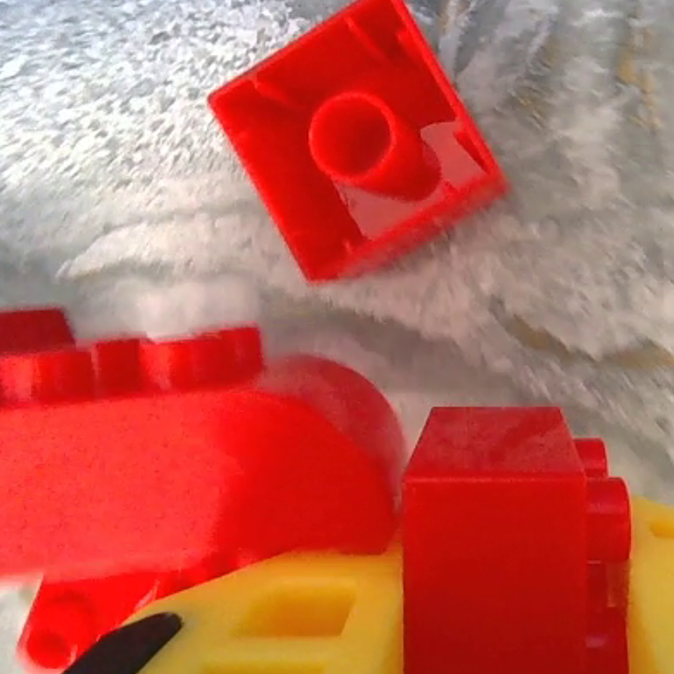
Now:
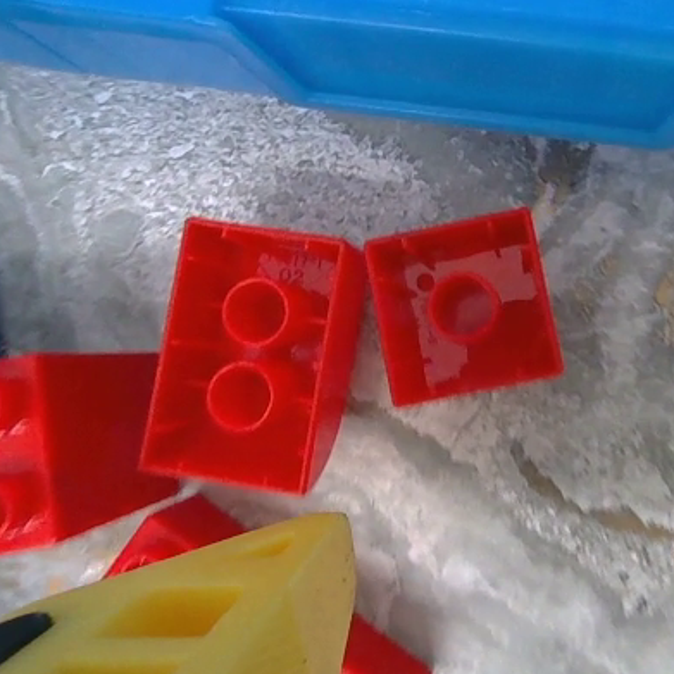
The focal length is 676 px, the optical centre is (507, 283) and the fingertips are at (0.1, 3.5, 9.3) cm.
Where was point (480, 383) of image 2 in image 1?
[405, 228]
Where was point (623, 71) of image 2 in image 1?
out of view
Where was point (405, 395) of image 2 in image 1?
[319, 268]
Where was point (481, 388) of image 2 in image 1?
[416, 237]
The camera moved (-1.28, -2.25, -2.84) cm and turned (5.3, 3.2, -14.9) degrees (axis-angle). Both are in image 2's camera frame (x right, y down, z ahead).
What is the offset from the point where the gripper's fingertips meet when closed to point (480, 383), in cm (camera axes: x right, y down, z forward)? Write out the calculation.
Match in image 1: (405, 228)
Lens distortion: small
Corrected for the turn = (405, 228) rotated by (-5.3, -3.2, 14.9) degrees = (377, 260)
Disparity in y = 260 - 383 = -123 px
Pixels from centre = 260 - 283 = -23 px
Depth = (focal length × move down - pixels from centre × move ahead) / disparity = (676 × (-2.25) - (-23) × (-2.84)) / (-123) = (-1521 - 65.32) / (-123) = -1586.32 / (-123) = 12.9 cm
Right of the camera = (x - centre x) × depth / focal length = (480 - 507) × 12.9 / 676 = -0.5 cm
Down from the camera = (y - centre y) × depth / focal length = (383 - 283) × 12.9 / 676 = 1.9 cm
From the fingertips = (right, down, depth) - fingertips = (-0.5, 1.9, 12.9) - (0.1, 3.5, 9.3) = (-0.6, -1.6, 3.6) cm
Between the fingers? no
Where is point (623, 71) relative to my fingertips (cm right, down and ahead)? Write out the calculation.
Match in image 1: out of view, so can't triangulate
Depth ≈ 9.8 cm
Right of the camera = (x - centre x) × depth / focal length = (623 - 507) × 9.8 / 676 = 1.7 cm
Down from the camera = (y - centre y) × depth / focal length = (71 - 283) × 9.8 / 676 = -3.1 cm
From the fingertips = (right, down, depth) - fingertips = (1.7, -3.1, 9.8) - (0.1, 3.5, 9.3) = (1.6, -6.6, 0.5) cm
Between the fingers? no
